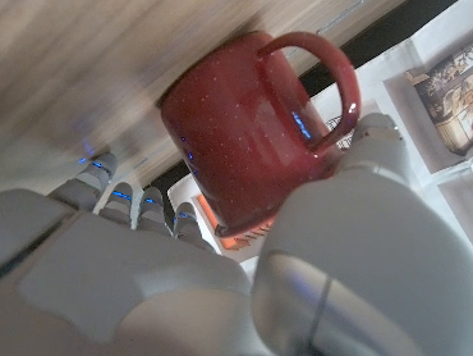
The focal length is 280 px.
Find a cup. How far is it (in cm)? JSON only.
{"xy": [253, 138], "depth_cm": 13.6}
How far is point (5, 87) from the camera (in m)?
0.077
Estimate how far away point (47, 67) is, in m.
0.079
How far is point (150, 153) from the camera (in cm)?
28.6
